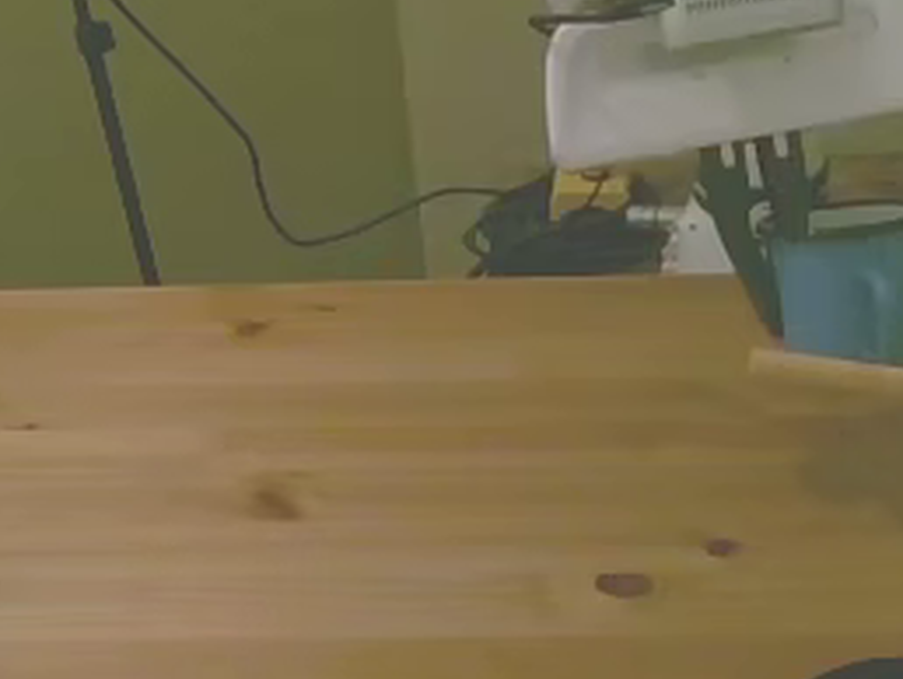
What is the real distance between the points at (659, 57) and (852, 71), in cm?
9.6
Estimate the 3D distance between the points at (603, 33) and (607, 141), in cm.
5.2
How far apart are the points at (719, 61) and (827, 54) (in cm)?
5.4
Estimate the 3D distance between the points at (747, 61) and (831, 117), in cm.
5.0
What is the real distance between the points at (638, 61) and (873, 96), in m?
0.12
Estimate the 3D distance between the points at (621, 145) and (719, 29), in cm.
7.5
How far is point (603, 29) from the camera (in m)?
0.67
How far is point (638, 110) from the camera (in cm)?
68.0
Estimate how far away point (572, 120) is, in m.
0.68
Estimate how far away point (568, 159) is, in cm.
68.1
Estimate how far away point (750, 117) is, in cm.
68.2
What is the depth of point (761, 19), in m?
0.68
